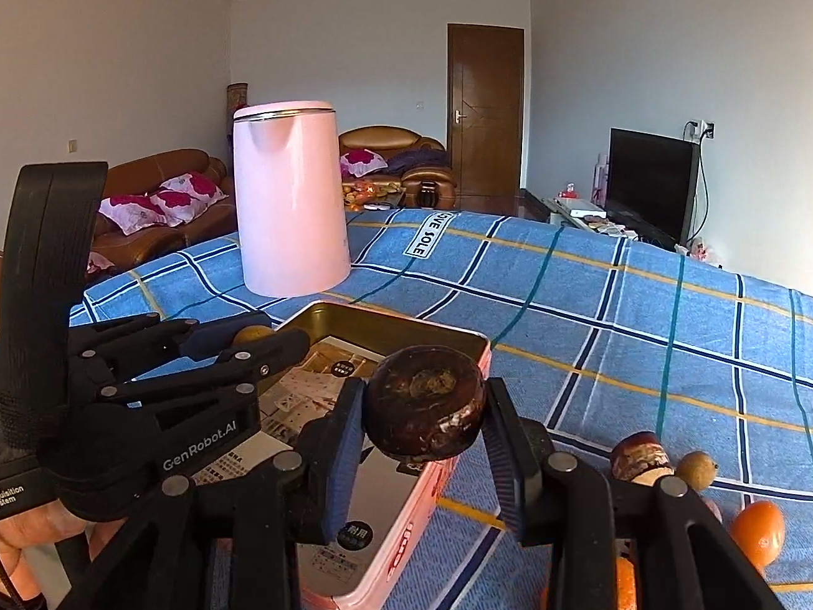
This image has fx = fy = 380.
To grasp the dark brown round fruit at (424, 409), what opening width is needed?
Approx. 0.034 m
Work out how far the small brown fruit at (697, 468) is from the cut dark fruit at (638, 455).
Approx. 0.047 m
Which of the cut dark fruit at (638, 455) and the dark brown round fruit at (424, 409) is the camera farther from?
The cut dark fruit
